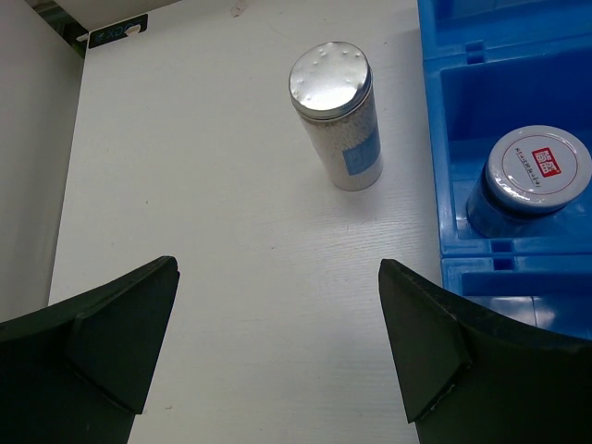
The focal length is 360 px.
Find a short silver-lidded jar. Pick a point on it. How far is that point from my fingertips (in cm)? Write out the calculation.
Where the fingertips would meet: at (275, 266), depth ≈ 14.9 cm
Short silver-lidded jar: at (331, 92), depth ≈ 24.8 cm
Ahead = object depth - fingertip depth = 24.8 - 14.9 = 9.9 cm
Right of the fingertips ≈ 3.4 cm
Down from the fingertips ≈ -10.7 cm
Distance = √(ahead² + right² + down²) = √(9.9² + 3.4² + (-10.7)²) = 15.0 cm
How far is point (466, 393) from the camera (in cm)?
7.5
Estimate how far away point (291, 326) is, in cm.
36.1
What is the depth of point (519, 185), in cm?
24.4
